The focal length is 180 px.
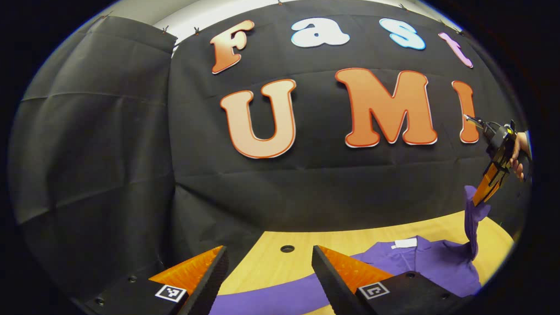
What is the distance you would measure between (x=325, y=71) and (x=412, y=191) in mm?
618

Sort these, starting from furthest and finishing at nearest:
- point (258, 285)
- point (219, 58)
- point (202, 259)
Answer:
point (219, 58) > point (258, 285) > point (202, 259)

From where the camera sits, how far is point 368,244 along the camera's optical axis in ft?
1.738

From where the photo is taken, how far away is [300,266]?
461mm

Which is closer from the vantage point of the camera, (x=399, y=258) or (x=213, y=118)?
(x=399, y=258)

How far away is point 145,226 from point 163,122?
22.87 inches

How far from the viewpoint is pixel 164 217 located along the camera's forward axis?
0.661 m

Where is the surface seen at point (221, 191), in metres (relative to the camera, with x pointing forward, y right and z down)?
(0.745, -0.262, 0.170)

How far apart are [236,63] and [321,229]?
920 mm

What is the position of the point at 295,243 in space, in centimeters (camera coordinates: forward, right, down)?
(62.5, 6.7, 38.8)

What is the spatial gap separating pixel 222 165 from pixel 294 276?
1.873 feet

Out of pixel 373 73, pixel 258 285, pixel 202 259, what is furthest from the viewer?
pixel 373 73

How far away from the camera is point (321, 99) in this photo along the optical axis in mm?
592

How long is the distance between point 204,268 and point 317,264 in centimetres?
9.2

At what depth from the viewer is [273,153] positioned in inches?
26.58

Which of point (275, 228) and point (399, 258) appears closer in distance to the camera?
point (399, 258)

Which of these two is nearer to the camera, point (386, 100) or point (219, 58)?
point (386, 100)

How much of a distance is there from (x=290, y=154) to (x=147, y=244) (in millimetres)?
778

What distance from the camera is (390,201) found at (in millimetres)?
583

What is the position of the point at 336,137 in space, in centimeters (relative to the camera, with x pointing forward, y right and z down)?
(60.1, 20.1, -8.4)

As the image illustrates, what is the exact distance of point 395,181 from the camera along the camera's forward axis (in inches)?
22.03

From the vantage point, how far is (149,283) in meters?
0.051

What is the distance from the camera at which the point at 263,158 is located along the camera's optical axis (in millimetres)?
697
